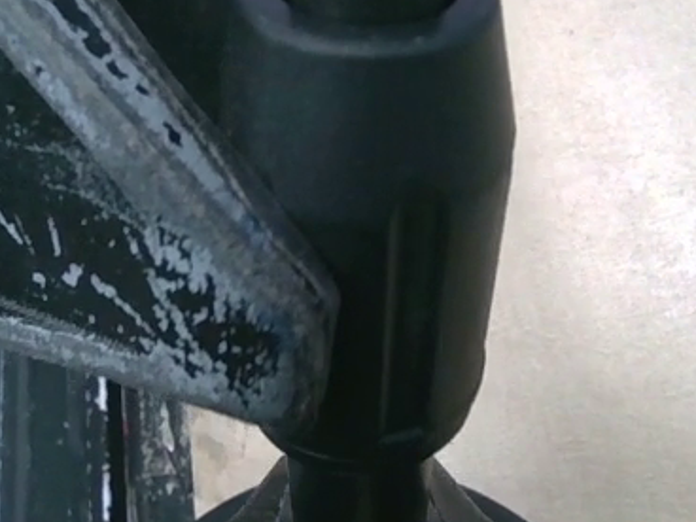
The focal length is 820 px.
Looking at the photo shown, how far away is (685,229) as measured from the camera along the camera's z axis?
0.863 ft

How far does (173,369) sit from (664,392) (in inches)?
8.46

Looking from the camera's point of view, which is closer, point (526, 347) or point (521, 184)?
point (526, 347)

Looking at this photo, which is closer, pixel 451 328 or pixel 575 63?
pixel 451 328

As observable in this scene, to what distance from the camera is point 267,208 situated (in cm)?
6.9

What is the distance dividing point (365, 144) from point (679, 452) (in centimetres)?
21.2

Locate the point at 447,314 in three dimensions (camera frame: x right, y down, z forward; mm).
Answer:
(9, 5, 77)

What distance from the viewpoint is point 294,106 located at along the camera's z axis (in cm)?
6.6

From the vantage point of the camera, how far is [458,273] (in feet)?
0.25

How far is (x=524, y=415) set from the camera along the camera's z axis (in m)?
0.27

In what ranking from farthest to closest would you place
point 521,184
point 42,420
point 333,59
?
point 42,420 > point 521,184 > point 333,59

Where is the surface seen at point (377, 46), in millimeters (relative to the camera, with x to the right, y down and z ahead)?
(2, -17, 64)

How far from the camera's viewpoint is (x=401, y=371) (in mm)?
79

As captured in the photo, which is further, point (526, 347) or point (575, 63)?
point (575, 63)

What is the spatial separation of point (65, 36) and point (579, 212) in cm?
24.3

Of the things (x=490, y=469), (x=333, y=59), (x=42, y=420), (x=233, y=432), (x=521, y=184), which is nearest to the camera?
(x=333, y=59)

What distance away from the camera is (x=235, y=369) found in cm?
7.0

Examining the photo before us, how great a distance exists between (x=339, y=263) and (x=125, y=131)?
0.02m

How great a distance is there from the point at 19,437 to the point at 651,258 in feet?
0.90

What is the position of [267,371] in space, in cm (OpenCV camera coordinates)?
(-0.7, 1.0, 7.2)

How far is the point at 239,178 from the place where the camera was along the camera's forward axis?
0.07 meters

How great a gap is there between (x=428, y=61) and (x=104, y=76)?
0.081 ft

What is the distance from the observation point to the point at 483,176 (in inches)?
2.81
